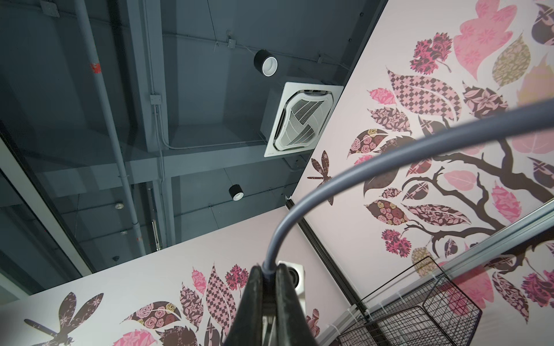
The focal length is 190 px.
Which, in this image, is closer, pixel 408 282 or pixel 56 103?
pixel 408 282

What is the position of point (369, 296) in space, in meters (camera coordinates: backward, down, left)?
(-0.715, 0.447, -0.367)

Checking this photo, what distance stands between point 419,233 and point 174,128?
268.7 cm

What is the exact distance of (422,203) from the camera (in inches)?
21.43

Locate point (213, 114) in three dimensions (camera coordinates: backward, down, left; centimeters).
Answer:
(-275.9, -68.6, 81.0)

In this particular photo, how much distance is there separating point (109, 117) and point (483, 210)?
2.019 metres

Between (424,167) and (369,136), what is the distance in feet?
0.569

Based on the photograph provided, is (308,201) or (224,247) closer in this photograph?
(308,201)

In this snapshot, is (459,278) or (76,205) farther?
(76,205)

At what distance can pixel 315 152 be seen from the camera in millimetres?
835

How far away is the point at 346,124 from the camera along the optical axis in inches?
27.63

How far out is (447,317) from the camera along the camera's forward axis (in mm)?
516

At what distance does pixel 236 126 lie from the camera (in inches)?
116.66

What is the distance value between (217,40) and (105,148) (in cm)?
160.5

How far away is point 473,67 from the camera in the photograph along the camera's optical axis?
0.431 meters

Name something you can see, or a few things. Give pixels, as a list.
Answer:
- grey cable [278,239]

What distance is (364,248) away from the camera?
712mm

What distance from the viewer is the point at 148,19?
1479mm
